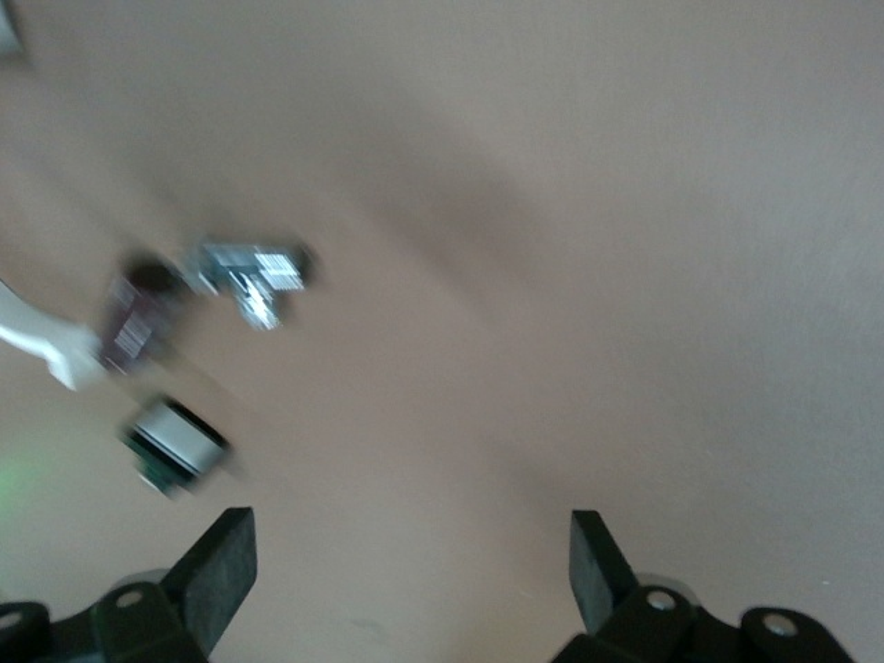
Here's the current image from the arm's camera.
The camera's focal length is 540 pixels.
sideways and vertical correction to aim the gripper at the white curved strip at (40, 339)? Use cm. Number only. Use signs: + is right and down.
-21.9, -4.9

Left of the end effector or right of it, where's the brown block at (138, 315)?
left

Forward gap along the gripper's pointing direction between gripper tips and the brown block at (138, 315)? Use cm. Number only.
10.5

Distance from the jaw tips to the white curved strip at (40, 339) along the approach axis? Use cm. Number only.
14.0

Using the camera on my hand, how far up or down is the brown block at (138, 315) from where I point? Use cm. Number only. Use signs: + is down.
-6.4

